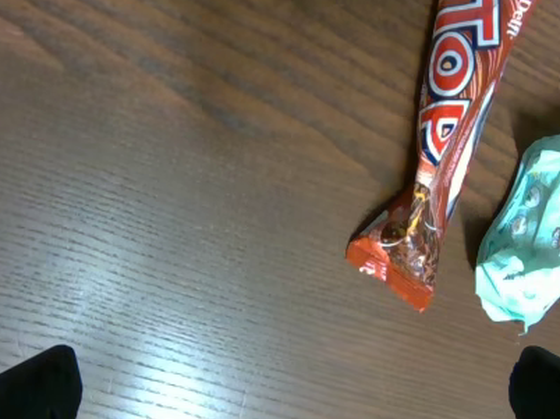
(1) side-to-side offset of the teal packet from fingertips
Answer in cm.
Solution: Right 12.9 cm.
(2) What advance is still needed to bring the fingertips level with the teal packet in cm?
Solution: Approx. 13.9 cm.
